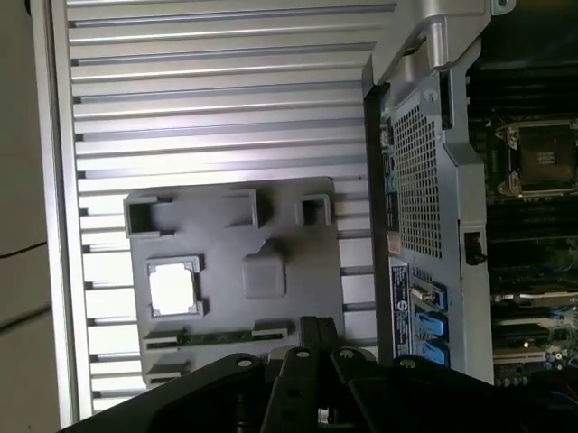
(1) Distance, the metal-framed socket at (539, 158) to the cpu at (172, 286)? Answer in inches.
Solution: 15.5 in
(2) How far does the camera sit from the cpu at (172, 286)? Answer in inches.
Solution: 14.2 in
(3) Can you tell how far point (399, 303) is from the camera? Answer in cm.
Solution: 36.3 cm
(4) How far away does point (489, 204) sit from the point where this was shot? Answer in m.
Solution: 0.358 m
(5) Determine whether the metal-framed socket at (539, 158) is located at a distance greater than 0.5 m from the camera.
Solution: No
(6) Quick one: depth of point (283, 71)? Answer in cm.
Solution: 37.6 cm
